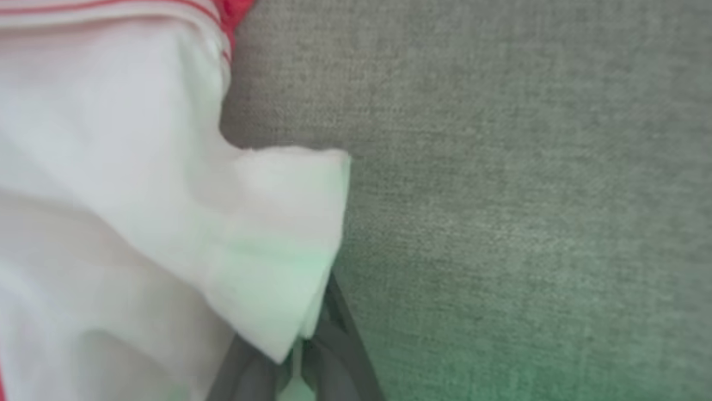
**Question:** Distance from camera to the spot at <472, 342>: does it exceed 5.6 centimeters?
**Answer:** yes

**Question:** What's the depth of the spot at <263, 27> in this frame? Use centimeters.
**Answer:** about 10.1 centimeters

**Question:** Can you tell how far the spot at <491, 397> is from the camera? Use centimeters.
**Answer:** about 8.7 centimeters

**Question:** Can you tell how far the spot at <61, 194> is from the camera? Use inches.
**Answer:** about 2.8 inches

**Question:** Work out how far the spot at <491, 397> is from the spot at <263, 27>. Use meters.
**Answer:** about 0.094 meters

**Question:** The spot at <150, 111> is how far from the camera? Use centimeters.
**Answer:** about 7.0 centimeters

